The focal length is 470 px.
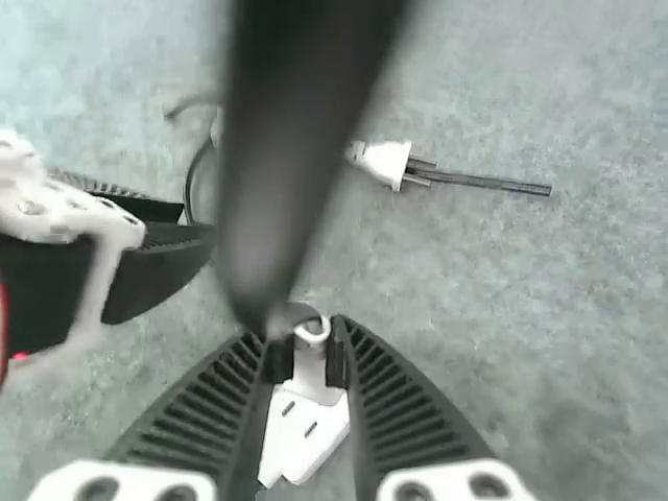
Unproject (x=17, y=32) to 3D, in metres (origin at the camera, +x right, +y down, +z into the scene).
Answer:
(-0.242, -0.165, 0.366)

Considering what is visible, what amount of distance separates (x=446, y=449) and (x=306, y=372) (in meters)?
0.055

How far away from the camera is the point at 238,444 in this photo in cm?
8.4

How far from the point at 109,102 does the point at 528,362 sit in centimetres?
29.6

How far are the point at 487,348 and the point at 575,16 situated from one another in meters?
0.233

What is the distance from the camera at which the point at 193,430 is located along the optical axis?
85mm

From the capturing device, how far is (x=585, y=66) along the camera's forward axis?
0.936 feet

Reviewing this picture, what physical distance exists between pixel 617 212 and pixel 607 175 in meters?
0.022

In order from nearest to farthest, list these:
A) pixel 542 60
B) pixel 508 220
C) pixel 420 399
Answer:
pixel 420 399 < pixel 508 220 < pixel 542 60

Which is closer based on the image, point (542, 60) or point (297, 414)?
point (297, 414)

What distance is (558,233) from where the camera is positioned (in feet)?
0.776

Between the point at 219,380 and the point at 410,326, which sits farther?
the point at 410,326

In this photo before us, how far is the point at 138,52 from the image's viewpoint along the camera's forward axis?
336 mm

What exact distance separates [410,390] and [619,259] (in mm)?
178

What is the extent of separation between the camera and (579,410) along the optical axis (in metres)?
0.198

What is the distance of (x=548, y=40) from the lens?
0.979ft

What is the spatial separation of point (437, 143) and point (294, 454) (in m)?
0.179

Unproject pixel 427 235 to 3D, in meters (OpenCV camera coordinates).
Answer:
(0.050, -0.006, 0.244)

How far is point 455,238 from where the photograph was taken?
0.242m

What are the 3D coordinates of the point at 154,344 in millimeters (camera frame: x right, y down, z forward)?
(-86, 48, 234)

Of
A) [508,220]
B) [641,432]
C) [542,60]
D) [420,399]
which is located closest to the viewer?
[420,399]

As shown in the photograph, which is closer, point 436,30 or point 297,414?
point 297,414

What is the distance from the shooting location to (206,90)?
12.23 inches
